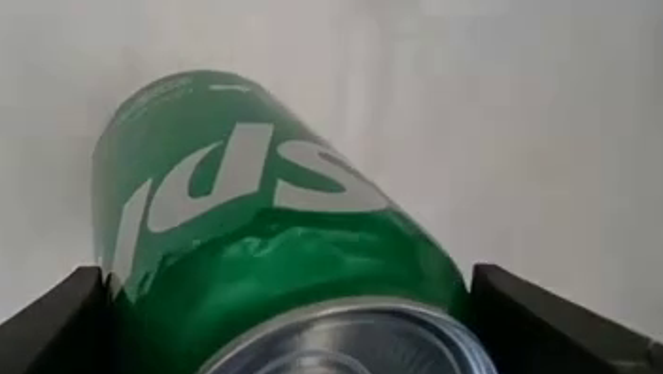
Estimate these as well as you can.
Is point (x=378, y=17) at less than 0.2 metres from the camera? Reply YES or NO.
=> NO
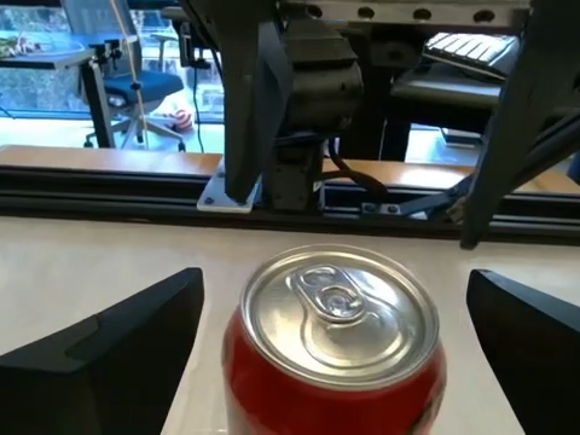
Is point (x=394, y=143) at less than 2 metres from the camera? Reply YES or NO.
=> YES
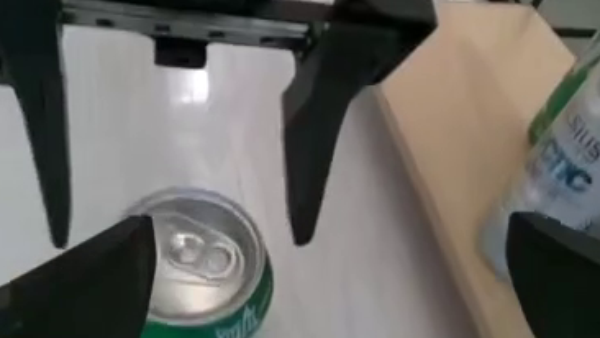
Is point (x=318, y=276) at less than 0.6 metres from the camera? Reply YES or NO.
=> YES
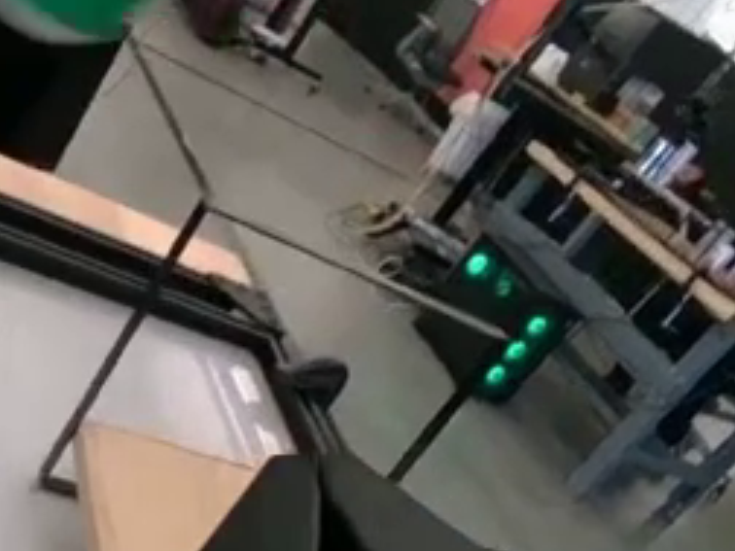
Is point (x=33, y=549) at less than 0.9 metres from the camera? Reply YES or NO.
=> YES
